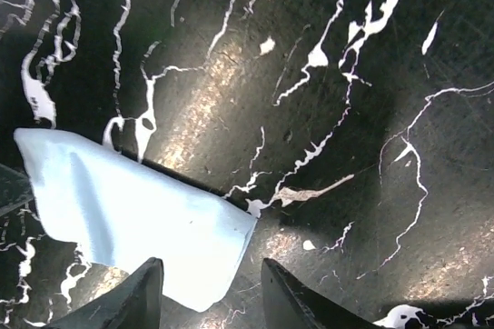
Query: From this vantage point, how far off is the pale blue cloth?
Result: 19.3 cm.
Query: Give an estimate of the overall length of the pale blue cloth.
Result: 13.2 cm.
